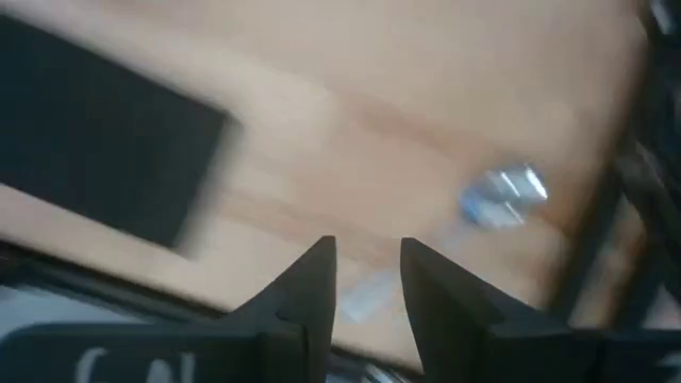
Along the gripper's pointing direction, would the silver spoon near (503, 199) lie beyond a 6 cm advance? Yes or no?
Yes
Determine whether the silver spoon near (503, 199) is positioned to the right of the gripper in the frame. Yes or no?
Yes
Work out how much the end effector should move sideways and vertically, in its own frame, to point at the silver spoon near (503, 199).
Right by 11.8 cm, down by 4.4 cm
